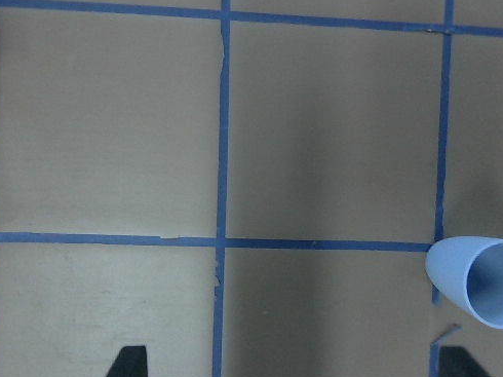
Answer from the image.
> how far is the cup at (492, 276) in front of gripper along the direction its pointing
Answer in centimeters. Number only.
32.7
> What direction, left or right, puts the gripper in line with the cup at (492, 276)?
right
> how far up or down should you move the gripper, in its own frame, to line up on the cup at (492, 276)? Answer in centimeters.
down by 7.2
